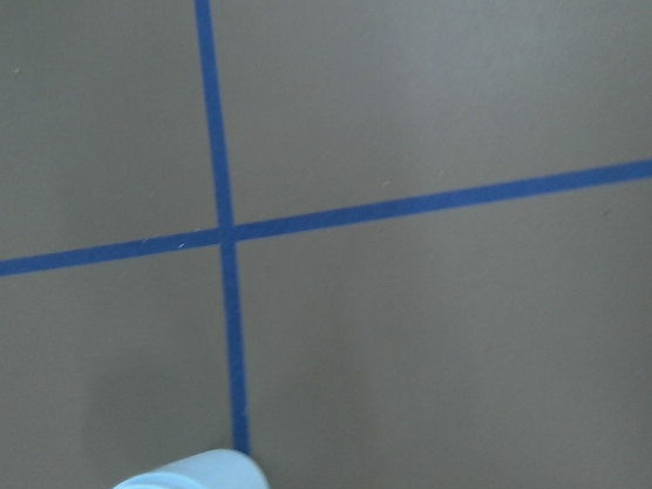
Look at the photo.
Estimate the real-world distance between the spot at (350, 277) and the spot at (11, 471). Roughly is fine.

Straight line: 24cm.

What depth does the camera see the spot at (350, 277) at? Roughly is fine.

Roughly 32cm.

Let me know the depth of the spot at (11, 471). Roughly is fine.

33cm or so.

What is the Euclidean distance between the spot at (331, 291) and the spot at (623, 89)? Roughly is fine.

Roughly 20cm in a straight line.

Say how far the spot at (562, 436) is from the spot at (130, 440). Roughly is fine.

Estimated: 25cm.

